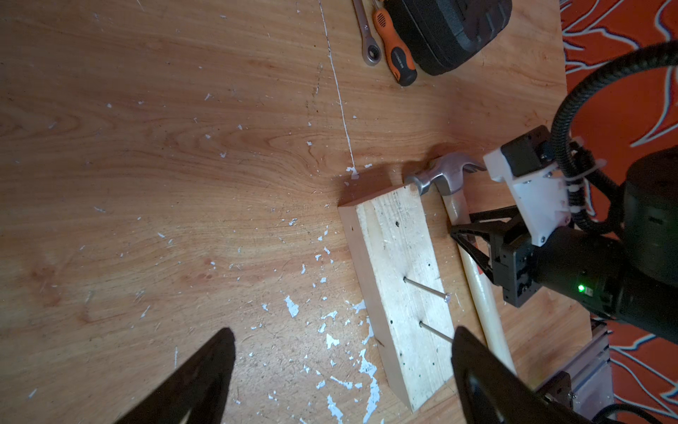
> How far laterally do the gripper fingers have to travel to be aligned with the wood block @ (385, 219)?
right by 1.6 inches
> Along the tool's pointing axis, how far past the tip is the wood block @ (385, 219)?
around 5.4 inches
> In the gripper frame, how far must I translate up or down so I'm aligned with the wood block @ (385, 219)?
down by 1.1 inches
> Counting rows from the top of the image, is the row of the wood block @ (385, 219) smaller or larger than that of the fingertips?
smaller
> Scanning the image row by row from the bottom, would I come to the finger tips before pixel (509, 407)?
no
